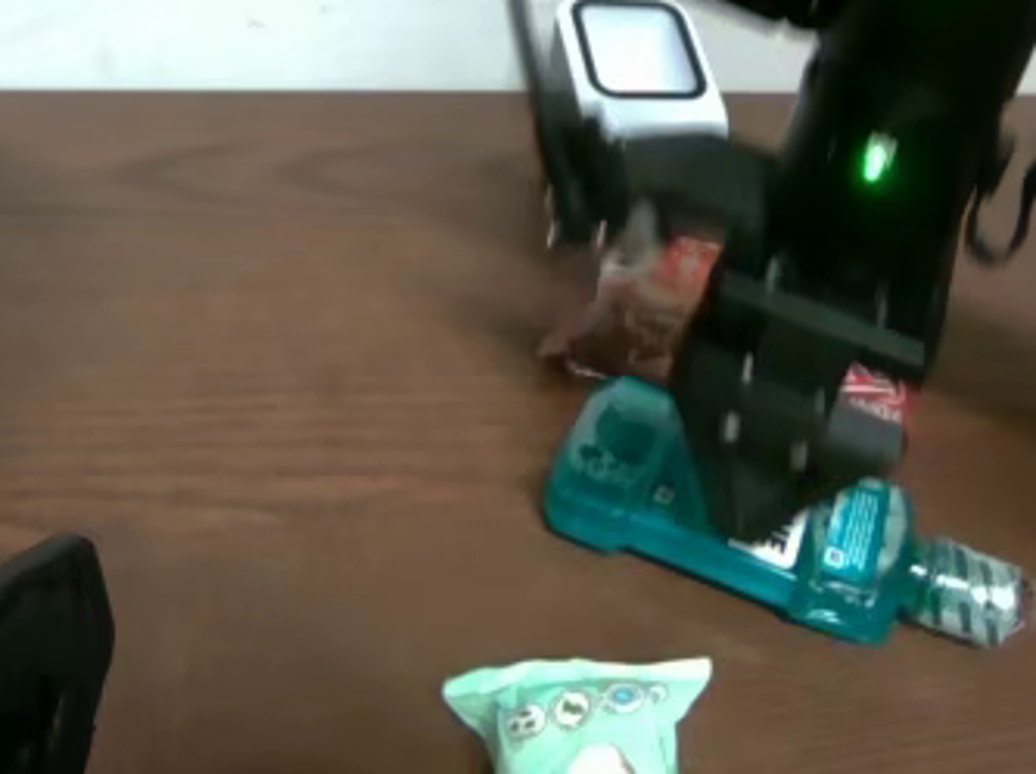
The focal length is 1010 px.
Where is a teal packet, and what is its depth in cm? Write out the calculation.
Location: (841, 570)
Edges: (563, 443), (1025, 627)
Size in the image = √((1025 - 563)² + (627 - 443)²) = 497 px
Actual size ≈ 18.6 cm
Distance = focal length × actual size / size in the image = 1010 × 18.6 / 497 = 37.8 cm
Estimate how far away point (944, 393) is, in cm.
49.7
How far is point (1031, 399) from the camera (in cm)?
50.2
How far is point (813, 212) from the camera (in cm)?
28.4
